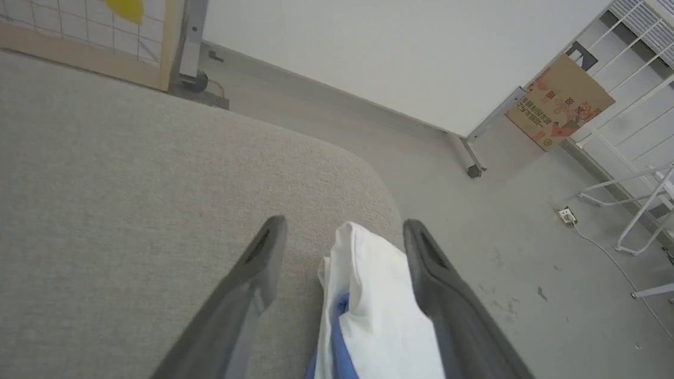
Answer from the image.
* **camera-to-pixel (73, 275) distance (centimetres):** 15.4
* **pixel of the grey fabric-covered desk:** (70, 193)
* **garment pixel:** (381, 318)
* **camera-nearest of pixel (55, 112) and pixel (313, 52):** pixel (55, 112)
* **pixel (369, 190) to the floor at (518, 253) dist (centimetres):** 119.6
